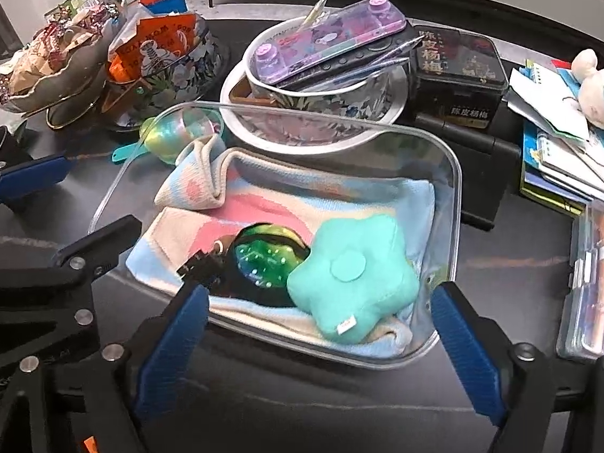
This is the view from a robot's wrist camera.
How broad is the teal star cushion? -> approx. 2.9 in
distance from the counter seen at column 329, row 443 to the folded blanket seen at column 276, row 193? -> approx. 8.5 in
